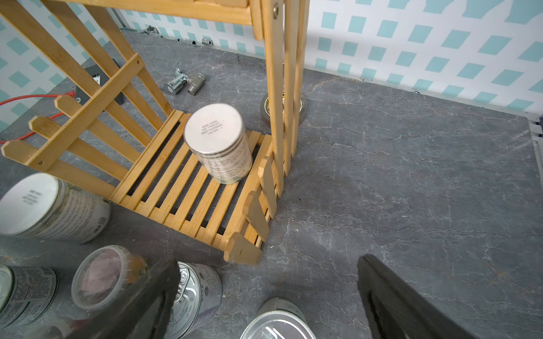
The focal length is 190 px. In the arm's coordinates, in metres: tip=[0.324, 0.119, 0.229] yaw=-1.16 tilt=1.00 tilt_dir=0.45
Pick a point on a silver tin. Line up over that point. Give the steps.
Silver tin: at (280, 320)
Spot straight below the gripper: (278, 281)
Gap right in the image ≈ 0.003 m
Gap up in the image ≈ -0.031 m
Image right, in the arm's axes = (cos(yaw), sin(yaw)) = (cos(-1.16), sin(-1.16)) = (0.399, -0.917)
Image up, in the arm's axes = (-sin(yaw), cos(yaw)) = (0.917, 0.399)
Move = gap right × image right + gap up × image up = 0.003 × (0.399, -0.917) + (-0.031) × (0.917, 0.399) = (-0.027, -0.015) m
New position = tip + move = (0.324, 0.119) + (-0.027, -0.015) = (0.297, 0.104) m
Distance to move = √((-0.027)² + (-0.015)²) = 0.031 m
Lined up already (within 0.02 m)? 0.031 ≥ 0.02, so no
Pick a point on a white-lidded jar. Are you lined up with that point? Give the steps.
White-lidded jar: at (215, 137)
Spot straight below the gripper: (278, 281)
Gap right in the image ≈ -0.081 m
Gap up in the image ≈ 0.161 m
Image right, in the arm's axes = (cos(yaw), sin(yaw)) = (cos(-1.16), sin(-1.16)) = (0.399, -0.917)
Image up, in the arm's axes = (-sin(yaw), cos(yaw)) = (0.917, 0.399)
Move = gap right × image right + gap up × image up = -0.081 × (0.399, -0.917) + 0.161 × (0.917, 0.399) = (0.115, 0.139) m
New position = tip + move = (0.324, 0.119) + (0.115, 0.139) = (0.439, 0.258) m
Distance to move = √(0.115² + 0.139²) = 0.180 m
Lined up (within 0.02 m)? 0.180 ≥ 0.02, so no
